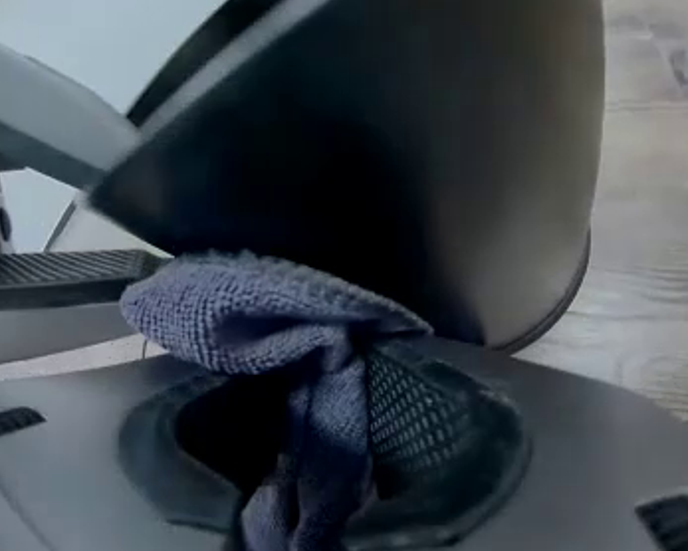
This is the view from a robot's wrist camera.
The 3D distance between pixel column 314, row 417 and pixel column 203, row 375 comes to 4.6 centimetres.
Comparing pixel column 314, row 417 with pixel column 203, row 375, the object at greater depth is pixel column 314, row 417.
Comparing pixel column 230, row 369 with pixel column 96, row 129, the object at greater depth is pixel column 230, row 369.
